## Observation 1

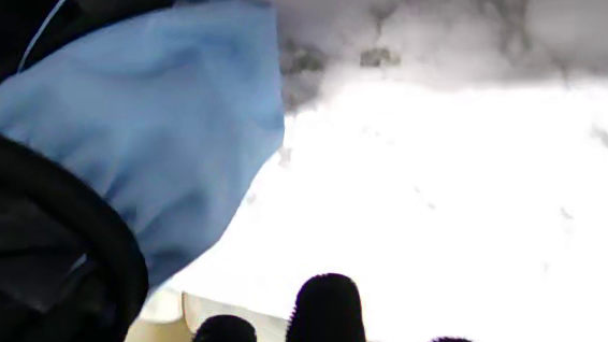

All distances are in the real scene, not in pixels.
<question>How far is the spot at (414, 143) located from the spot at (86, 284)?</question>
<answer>~15.1cm</answer>
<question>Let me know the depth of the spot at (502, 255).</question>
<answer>~28.9cm</answer>
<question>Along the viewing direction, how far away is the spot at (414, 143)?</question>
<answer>~24.2cm</answer>
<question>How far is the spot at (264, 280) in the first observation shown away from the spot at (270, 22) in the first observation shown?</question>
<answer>~26.3cm</answer>
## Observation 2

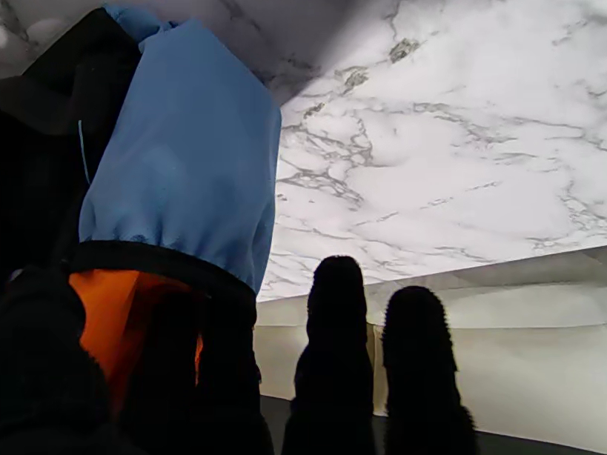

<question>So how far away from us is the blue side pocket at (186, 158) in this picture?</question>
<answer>~14.0cm</answer>
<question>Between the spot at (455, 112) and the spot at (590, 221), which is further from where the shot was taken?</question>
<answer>the spot at (590, 221)</answer>
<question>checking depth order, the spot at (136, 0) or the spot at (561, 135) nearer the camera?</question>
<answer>the spot at (136, 0)</answer>
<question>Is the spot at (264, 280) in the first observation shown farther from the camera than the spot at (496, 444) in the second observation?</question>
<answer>no</answer>
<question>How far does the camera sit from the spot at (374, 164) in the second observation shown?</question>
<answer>~28.1cm</answer>
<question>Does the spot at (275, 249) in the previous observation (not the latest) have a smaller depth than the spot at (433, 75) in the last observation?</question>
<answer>no</answer>
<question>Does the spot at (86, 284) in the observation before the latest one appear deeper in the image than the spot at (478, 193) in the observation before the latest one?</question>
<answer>no</answer>
